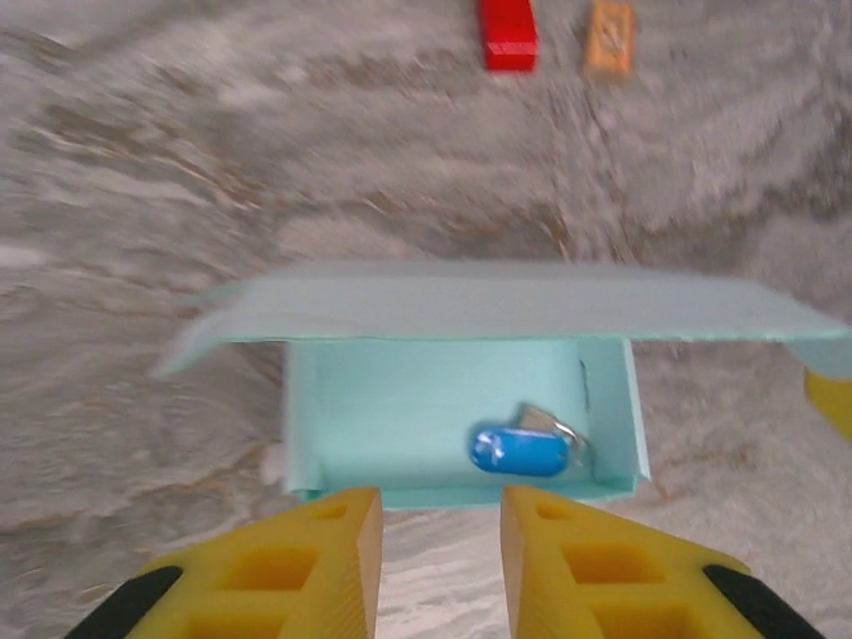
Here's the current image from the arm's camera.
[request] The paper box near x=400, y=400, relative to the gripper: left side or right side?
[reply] left
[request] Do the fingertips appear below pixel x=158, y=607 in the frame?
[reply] no
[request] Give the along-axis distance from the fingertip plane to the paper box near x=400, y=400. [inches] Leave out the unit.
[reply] 6.1
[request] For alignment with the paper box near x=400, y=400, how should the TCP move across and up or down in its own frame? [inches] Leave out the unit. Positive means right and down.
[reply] (-0.8, 3.1)
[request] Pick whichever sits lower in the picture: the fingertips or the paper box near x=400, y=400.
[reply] the fingertips
